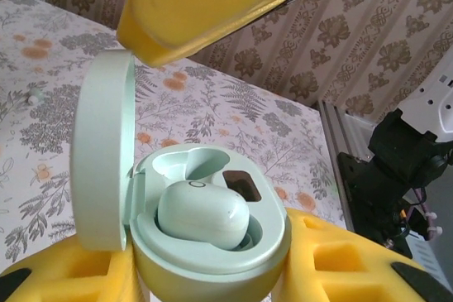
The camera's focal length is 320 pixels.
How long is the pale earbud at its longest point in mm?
18 millimeters
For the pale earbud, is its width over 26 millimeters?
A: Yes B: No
B
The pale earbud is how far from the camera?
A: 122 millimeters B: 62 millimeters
B
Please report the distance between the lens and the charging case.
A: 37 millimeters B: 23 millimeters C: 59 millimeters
C
